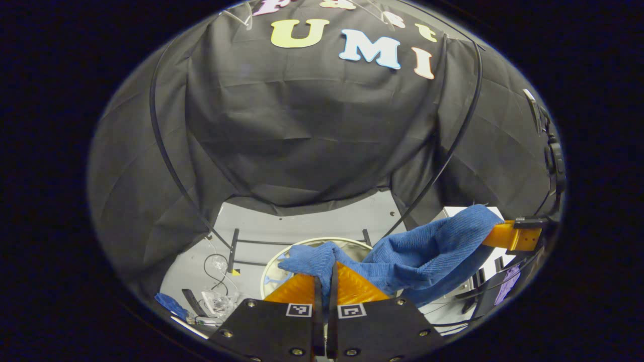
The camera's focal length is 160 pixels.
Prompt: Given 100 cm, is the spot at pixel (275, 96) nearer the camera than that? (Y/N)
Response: Y

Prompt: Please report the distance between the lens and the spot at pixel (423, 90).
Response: Its depth is about 59.5 cm.

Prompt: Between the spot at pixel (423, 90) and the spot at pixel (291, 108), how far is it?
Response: Around 72.4 cm, point to point.

